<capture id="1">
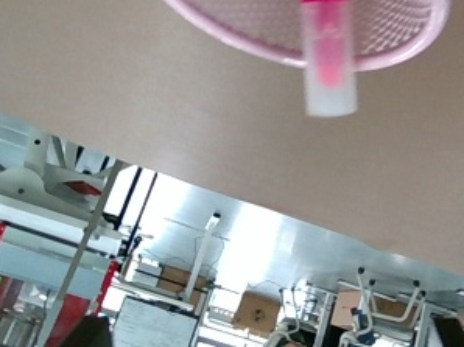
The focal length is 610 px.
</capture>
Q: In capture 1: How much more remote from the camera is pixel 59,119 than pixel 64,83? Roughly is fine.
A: 13 cm
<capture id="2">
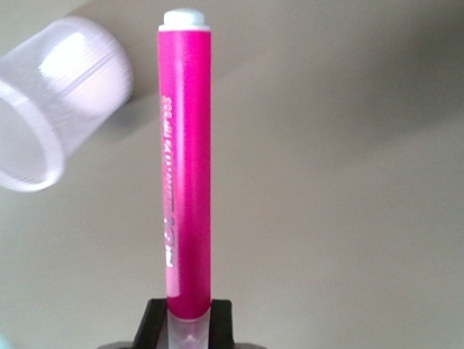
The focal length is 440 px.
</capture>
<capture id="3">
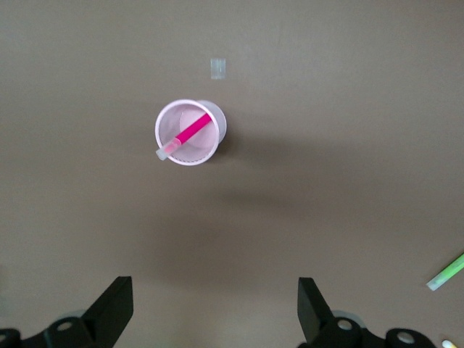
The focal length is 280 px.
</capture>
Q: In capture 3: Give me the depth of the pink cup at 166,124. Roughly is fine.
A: 41 cm
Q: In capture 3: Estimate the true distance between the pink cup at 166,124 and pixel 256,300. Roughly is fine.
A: 38 cm
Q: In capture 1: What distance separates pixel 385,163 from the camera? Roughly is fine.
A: 53 cm
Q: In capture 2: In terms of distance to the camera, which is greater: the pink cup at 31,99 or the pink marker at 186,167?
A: the pink cup
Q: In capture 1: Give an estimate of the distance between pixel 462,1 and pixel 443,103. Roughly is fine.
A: 12 cm
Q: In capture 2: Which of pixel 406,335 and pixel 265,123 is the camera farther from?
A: pixel 406,335
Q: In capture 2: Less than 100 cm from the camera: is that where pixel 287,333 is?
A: yes
